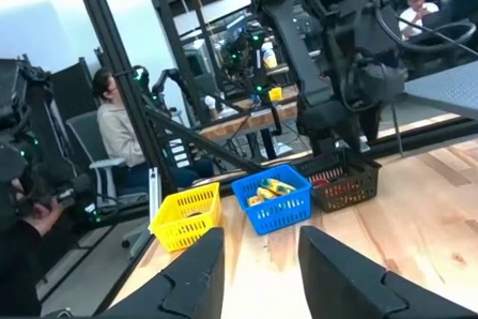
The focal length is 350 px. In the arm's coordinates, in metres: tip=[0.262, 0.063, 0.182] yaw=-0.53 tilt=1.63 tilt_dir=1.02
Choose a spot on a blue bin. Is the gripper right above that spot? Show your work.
Blue bin: at (281, 211)
Spot straight below the gripper: below the image
Offset right in the image ≈ 0.006 m
Offset up in the image ≈ 0.408 m
Image right, in the arm's axes = (cos(yaw), sin(yaw)) = (cos(-0.53), sin(-0.53)) = (0.863, -0.506)
Image up, in the arm's axes = (-sin(yaw), cos(yaw)) = (0.506, 0.863)
Move = offset right · image right + offset up · image up = 0.006 · (0.863, -0.506) + 0.408 · (0.506, 0.863) = (0.212, 0.349) m
New position = tip + move = (0.262, 0.063) + (0.212, 0.349) = (0.474, 0.412) m
Length of the move = √(0.212² + 0.349²) = 0.408 m
Lined up (within 0.02 m)? 0.408 ≥ 0.02, so no
